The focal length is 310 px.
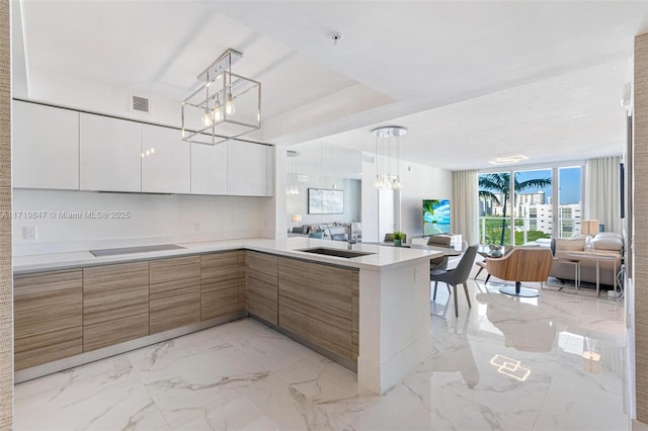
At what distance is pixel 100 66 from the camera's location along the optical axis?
245 cm

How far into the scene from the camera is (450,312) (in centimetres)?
373

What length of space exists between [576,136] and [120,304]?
671 centimetres

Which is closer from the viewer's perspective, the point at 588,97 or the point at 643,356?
the point at 643,356

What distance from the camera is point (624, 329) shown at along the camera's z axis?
3160 millimetres

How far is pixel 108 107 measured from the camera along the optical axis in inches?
110

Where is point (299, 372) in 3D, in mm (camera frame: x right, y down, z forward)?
(-189, 1200, 2354)

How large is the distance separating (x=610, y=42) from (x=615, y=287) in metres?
4.21

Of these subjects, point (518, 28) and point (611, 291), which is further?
point (611, 291)

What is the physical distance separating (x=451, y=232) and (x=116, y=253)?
352 inches

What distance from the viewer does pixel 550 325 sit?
331cm

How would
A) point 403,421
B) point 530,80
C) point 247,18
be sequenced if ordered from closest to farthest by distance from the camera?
1. point 247,18
2. point 403,421
3. point 530,80

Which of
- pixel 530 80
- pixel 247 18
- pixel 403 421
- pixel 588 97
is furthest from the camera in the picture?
pixel 588 97

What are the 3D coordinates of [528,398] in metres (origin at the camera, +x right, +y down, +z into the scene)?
(1.34, 1.20, 2.03)

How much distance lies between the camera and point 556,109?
3.76m

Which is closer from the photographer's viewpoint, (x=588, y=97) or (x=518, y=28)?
(x=518, y=28)

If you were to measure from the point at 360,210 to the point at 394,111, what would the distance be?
3562 mm

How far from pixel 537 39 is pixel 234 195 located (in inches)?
125

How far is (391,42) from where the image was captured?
1.77 metres

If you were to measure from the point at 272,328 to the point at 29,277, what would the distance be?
198cm

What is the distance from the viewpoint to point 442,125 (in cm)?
449

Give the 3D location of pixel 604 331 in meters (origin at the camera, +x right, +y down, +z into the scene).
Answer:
(2.84, 1.17, 3.12)

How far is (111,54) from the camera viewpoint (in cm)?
227
